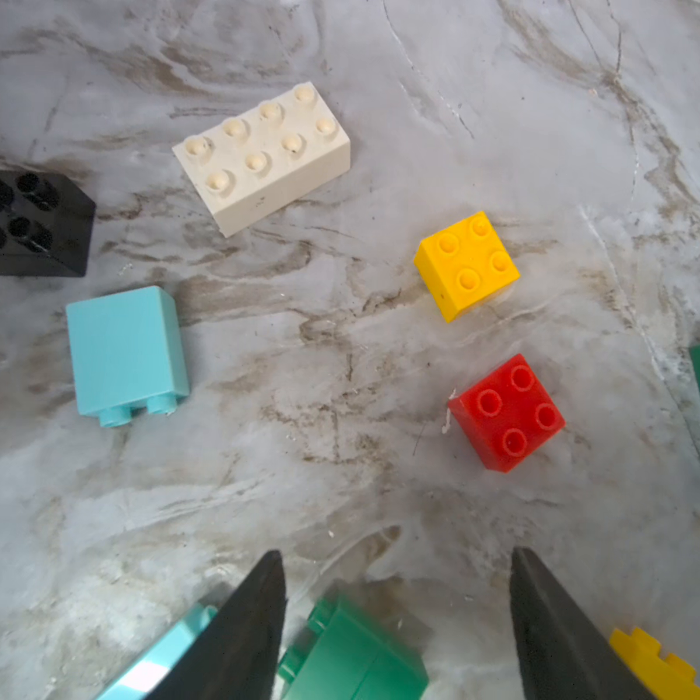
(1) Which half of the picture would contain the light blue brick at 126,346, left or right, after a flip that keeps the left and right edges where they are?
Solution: left
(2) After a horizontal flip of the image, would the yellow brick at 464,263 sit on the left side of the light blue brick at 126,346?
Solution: yes
